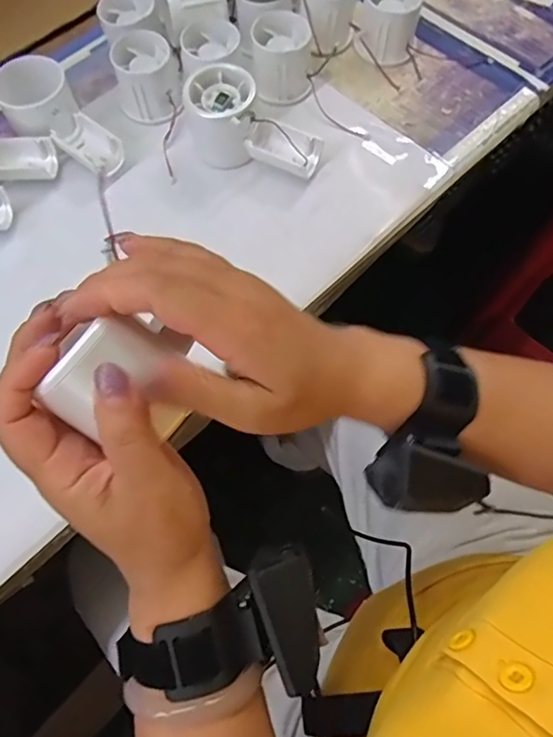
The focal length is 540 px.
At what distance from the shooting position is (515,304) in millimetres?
971

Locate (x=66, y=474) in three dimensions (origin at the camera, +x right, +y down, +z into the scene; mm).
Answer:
(-92, 46, 236)

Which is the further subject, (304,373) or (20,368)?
(304,373)

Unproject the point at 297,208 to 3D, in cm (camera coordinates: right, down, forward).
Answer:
(1.7, -13.1, 44.1)

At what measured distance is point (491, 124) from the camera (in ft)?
1.562

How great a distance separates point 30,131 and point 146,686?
16.58 inches

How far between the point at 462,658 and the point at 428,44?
520 mm

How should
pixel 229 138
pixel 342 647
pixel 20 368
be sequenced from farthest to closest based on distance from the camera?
1. pixel 229 138
2. pixel 342 647
3. pixel 20 368

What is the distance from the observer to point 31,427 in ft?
0.762

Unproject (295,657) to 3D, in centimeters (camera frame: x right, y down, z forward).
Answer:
(1.0, 14.8, 27.6)

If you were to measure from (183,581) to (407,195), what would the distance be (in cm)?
34.5

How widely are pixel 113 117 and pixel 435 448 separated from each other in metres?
0.411

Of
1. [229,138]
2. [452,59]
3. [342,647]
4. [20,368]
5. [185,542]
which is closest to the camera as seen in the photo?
[20,368]

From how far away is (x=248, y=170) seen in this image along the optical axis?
1.486 feet

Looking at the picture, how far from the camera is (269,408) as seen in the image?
0.796 ft

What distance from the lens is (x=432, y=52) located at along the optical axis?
20.00 inches

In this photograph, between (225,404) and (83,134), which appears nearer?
(225,404)

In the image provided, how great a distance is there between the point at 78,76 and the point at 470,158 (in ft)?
1.222

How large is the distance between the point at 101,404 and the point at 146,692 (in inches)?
5.72

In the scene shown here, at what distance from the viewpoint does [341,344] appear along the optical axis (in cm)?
28.4

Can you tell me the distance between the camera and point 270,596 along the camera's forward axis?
270 mm

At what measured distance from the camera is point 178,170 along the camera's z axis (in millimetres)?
460

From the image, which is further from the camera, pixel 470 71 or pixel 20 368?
pixel 470 71
